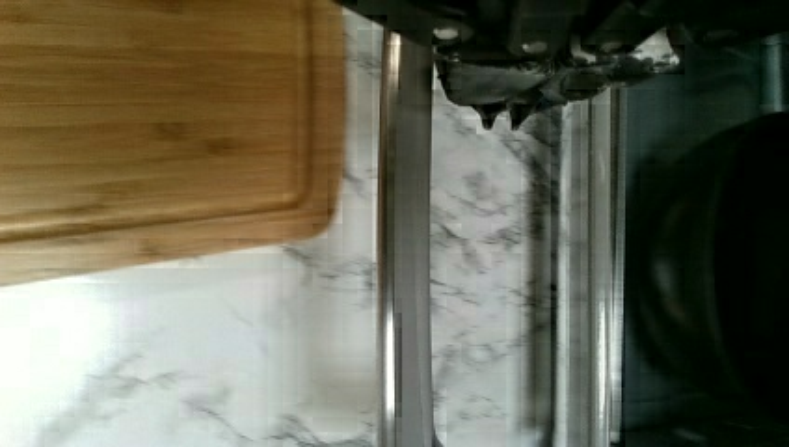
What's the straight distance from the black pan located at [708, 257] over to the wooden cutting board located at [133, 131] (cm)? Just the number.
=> 25.8
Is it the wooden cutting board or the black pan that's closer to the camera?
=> wooden cutting board
